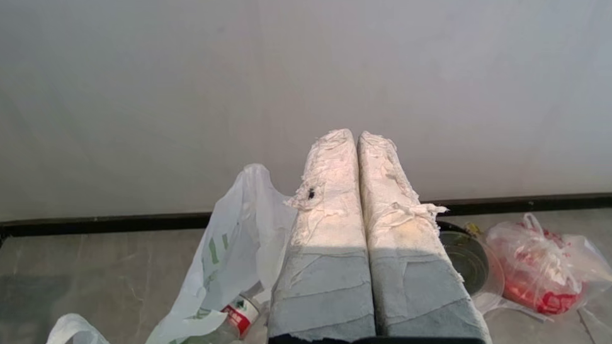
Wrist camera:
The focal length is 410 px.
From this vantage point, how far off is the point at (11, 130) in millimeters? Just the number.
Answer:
742
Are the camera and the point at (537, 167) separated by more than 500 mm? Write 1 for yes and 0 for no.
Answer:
1
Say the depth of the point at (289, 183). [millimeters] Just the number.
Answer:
859
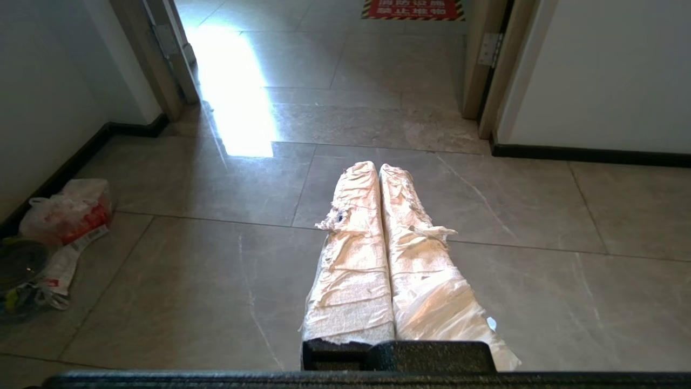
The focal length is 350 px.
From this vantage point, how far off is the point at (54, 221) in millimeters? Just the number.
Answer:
883
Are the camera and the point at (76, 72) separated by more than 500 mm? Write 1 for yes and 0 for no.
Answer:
1
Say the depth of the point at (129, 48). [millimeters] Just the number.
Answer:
1116
